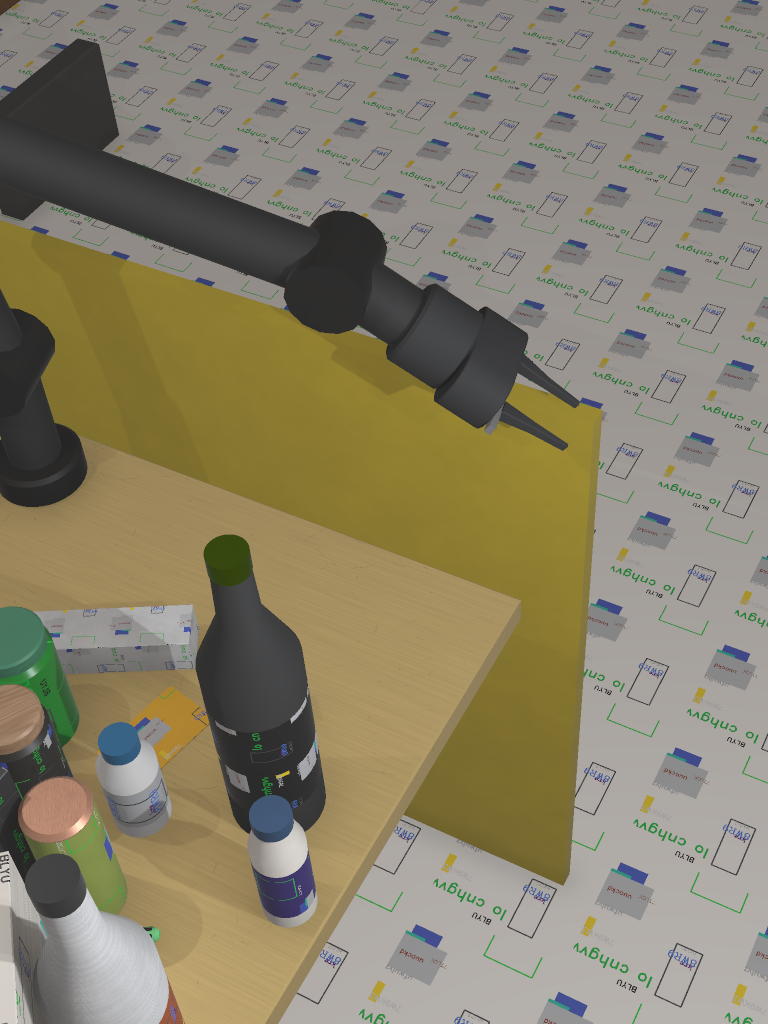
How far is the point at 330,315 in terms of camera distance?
3.791 feet

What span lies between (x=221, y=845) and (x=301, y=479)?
0.508m

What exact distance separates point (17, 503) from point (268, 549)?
0.826 ft

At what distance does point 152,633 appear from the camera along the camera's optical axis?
1.241 meters

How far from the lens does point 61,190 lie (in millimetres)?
1128

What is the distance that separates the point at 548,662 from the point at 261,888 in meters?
0.578

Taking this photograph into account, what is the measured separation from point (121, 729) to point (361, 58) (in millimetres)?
2492

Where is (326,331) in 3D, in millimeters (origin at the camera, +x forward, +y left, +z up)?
(1169, 46, 144)

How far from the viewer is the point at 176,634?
1238mm

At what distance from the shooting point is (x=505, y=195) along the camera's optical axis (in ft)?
9.531

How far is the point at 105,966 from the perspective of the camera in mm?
839

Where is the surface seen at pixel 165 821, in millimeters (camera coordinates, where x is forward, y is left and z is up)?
(1155, 172, -244)

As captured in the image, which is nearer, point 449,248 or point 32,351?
point 32,351

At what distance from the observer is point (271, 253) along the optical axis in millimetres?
1140

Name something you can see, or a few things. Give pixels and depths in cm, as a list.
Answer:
- bottle [257,693]: 100.2 cm

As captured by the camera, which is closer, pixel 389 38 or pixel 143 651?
pixel 143 651

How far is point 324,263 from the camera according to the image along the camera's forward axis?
44.27 inches

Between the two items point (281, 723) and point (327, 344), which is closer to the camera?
point (281, 723)
